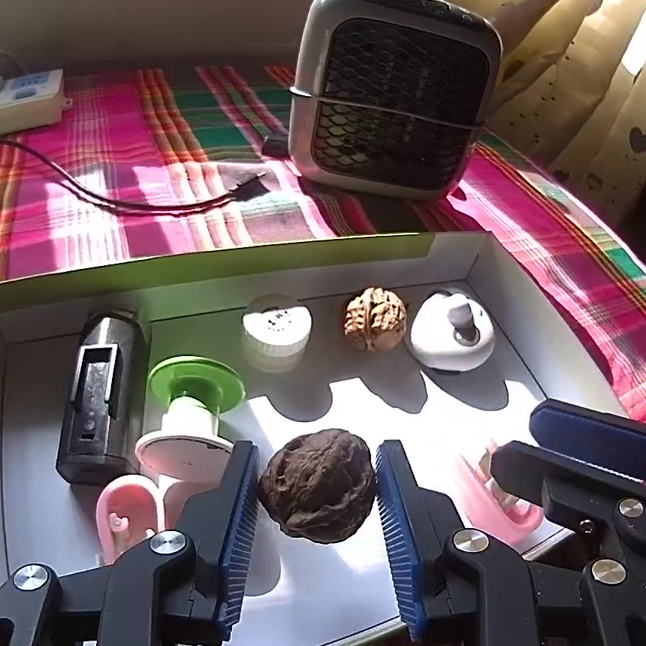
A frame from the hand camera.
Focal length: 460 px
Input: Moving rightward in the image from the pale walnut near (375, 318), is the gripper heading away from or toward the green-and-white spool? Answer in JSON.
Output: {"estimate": "away from"}
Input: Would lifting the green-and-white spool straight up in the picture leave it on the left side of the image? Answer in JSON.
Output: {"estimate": "yes"}
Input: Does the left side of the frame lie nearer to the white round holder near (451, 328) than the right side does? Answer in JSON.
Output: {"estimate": "no"}
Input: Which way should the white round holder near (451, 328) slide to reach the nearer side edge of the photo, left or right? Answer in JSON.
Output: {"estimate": "right"}
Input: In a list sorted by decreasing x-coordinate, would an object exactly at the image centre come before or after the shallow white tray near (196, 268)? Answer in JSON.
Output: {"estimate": "before"}
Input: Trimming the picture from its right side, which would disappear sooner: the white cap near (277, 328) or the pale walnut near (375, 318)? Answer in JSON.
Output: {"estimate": "the pale walnut"}
